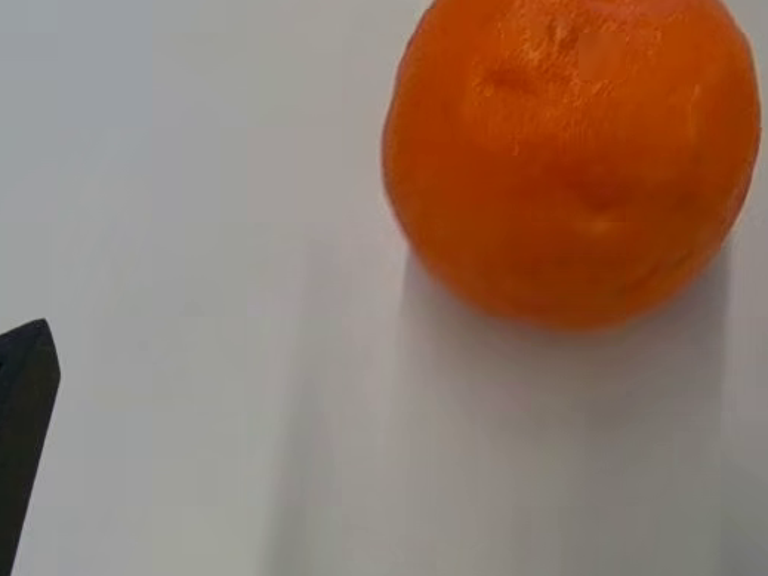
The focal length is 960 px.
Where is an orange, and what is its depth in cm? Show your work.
Pixel: (573, 125)
Endpoints: (394, 89), (752, 171)
Span in the image = √((752 - 394)² + (171 - 89)²) = 367 px
True span ≈ 6.7 cm
Distance = focal length · true span / span in the image = 960 · 6.7 / 367 = 17.5 cm
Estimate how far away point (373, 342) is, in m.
0.233
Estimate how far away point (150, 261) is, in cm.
24.8
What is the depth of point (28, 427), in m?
0.112
